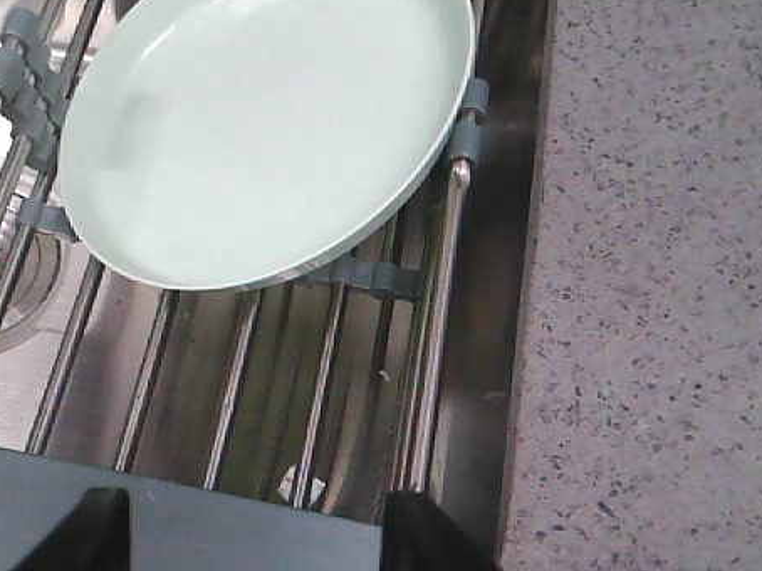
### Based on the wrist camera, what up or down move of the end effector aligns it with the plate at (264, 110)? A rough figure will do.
3 centimetres up

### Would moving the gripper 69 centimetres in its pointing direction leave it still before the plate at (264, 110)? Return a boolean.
False

